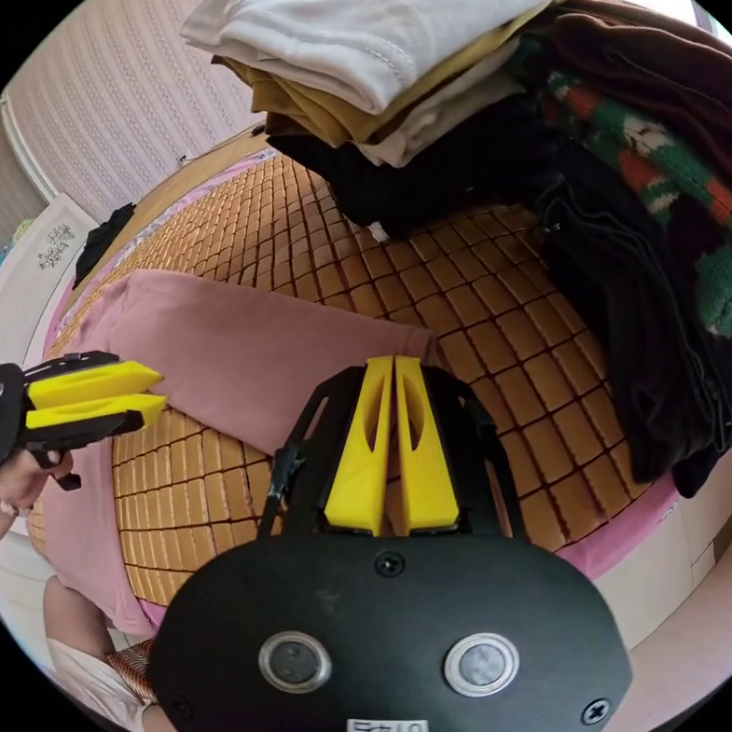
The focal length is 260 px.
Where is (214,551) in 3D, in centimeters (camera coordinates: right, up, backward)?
(-13.9, -16.3, -17.8)

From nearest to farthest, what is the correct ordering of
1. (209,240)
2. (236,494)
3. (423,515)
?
1. (423,515)
2. (236,494)
3. (209,240)

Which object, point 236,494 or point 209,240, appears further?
point 209,240

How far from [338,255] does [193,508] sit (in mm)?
305

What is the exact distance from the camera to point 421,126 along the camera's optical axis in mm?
123

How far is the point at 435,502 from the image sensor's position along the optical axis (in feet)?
0.200

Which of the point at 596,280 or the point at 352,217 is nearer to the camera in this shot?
the point at 596,280

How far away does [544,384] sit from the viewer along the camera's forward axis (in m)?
0.165

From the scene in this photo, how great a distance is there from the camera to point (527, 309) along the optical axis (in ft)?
0.630

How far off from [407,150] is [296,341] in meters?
0.182

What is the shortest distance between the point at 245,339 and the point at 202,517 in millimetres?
178

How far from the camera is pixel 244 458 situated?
0.210m

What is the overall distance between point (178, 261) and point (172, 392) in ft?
1.001

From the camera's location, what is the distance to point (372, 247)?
0.275 metres

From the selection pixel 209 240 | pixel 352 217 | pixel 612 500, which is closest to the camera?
pixel 612 500

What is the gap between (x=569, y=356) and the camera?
0.165 meters

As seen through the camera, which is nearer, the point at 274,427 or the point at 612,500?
the point at 612,500

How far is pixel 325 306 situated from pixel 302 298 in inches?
1.64

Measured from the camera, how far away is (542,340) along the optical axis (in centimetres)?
17.7

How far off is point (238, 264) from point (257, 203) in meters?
0.180

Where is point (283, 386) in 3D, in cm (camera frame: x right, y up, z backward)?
(-7.2, -1.8, -22.3)

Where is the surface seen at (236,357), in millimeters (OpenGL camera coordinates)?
(-133, 8, -252)

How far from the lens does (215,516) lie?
19.3 cm
